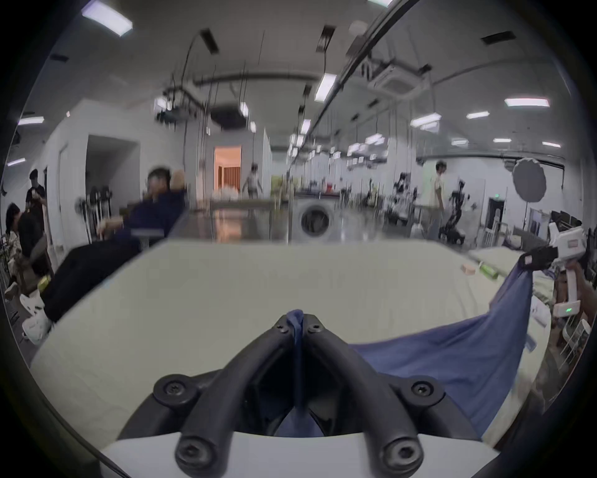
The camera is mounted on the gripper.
> Judging from the image, how far is the surface at (441, 264) from the surface at (201, 126)? Answer in a sentence.
The real-world distance between the surface at (441, 264) and the surface at (201, 126) is approximately 7509 mm.
> What distance separates the surface at (391, 133) from the surface at (200, 266)? Answer in a sentence.
The distance separating the surface at (391, 133) and the surface at (200, 266) is roughly 8246 mm.
> Estimate the distance from the camera to the surface at (201, 126). Answer in a sentence.
Along the camera's viewing axis, the surface at (201, 126) is 5026 mm out.
